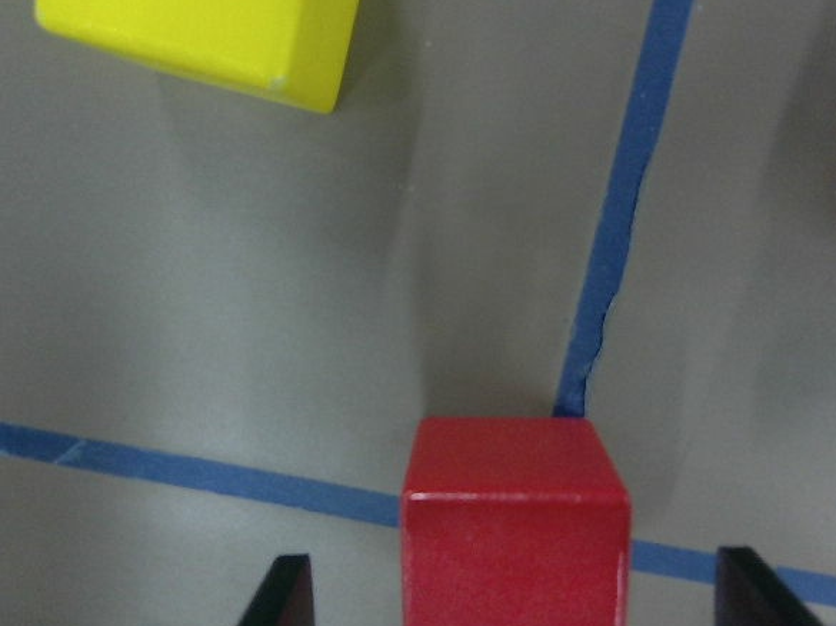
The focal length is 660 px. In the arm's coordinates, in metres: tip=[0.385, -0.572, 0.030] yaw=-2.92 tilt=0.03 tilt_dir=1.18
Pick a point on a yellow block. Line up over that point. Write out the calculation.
Yellow block: pixel (272, 40)
Where the gripper would land: (509, 565)
Error right in the image: about -0.043 m
Error up in the image: about 0.115 m
Image right, in the arm's axes = (cos(yaw), sin(yaw)) = (cos(-2.92), sin(-2.92)) = (-0.976, -0.220)
Image up, in the arm's axes = (-sin(yaw), cos(yaw)) = (0.220, -0.976)
Move = error right * image right + error up * image up = -0.043 * (-0.976, -0.220) + 0.115 * (0.220, -0.976) = (0.067, -0.103) m
Target = tip + move = (0.385, -0.572) + (0.067, -0.103) = (0.452, -0.675) m
Length of the move = sqrt(0.067^2 + (-0.103)^2) = 0.123 m
Lined up before the move (within 0.02 m)? 0.123 >= 0.02, so no
